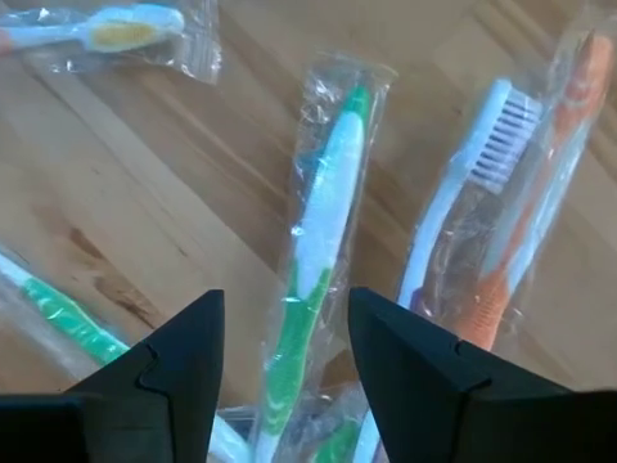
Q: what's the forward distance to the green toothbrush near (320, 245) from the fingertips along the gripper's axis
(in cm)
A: Roughly 2 centimetres
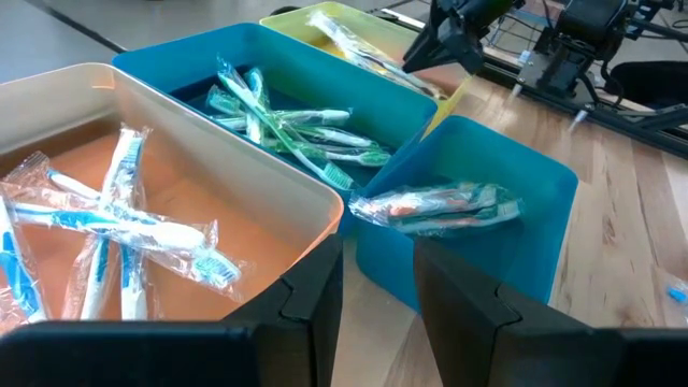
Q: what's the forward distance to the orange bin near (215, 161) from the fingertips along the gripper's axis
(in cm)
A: Roughly 17 centimetres
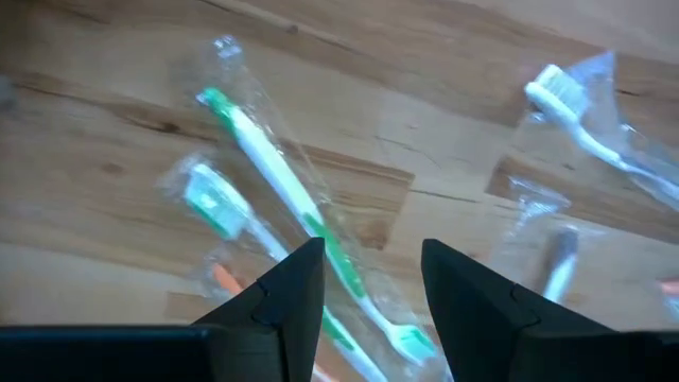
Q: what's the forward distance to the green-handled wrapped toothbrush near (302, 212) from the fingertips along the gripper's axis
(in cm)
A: Roughly 4 centimetres
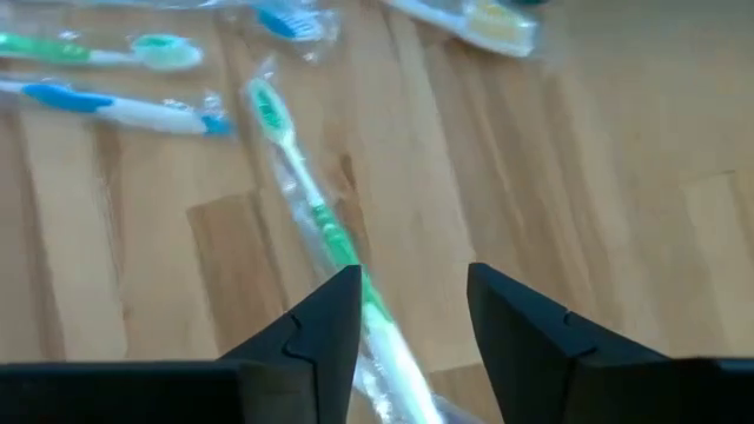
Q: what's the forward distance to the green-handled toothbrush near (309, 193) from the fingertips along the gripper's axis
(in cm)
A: Roughly 7 centimetres
